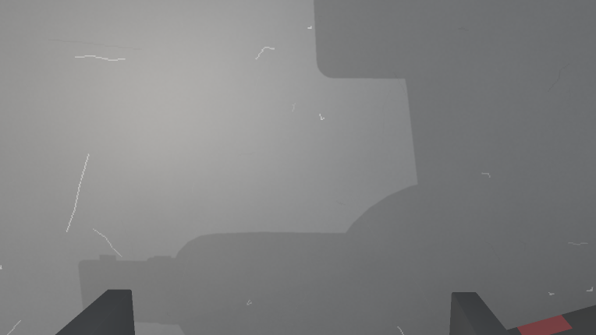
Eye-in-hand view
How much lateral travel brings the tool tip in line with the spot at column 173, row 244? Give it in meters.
0.034 meters to the left.
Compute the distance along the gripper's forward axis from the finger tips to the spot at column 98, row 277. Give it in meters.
0.014 meters.
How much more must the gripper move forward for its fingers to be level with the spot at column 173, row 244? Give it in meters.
0.013 meters.
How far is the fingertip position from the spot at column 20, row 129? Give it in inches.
3.5 inches.
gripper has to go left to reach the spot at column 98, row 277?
Yes.
